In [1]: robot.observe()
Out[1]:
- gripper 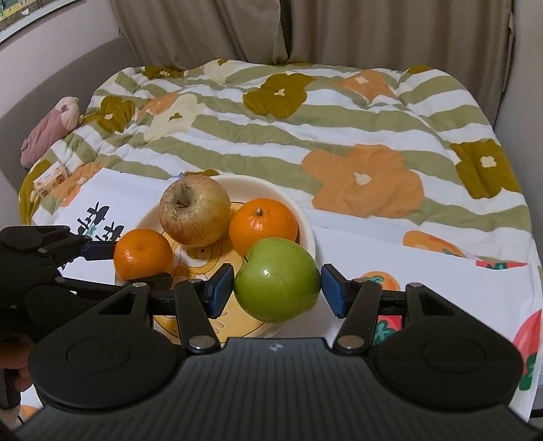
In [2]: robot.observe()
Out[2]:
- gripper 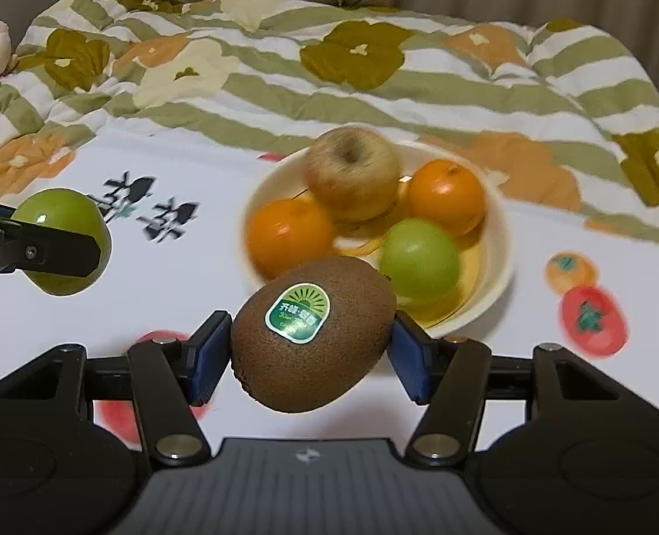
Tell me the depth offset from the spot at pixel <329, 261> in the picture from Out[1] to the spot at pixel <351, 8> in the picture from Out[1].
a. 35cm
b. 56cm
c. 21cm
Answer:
b
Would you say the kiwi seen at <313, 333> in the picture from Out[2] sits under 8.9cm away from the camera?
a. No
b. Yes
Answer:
a
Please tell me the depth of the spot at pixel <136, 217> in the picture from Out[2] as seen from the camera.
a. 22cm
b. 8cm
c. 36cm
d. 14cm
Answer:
c
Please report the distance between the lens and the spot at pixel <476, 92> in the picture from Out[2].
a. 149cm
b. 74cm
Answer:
b
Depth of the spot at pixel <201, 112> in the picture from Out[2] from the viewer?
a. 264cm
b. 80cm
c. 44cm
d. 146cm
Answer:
b
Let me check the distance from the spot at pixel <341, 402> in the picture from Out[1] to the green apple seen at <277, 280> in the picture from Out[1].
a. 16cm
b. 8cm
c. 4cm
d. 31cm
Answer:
b
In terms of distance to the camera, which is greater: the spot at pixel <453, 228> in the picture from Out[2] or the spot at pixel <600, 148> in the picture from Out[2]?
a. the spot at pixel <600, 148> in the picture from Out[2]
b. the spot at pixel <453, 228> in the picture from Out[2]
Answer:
a
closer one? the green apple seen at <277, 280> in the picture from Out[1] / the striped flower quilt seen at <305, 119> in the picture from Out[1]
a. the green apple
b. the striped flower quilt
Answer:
a
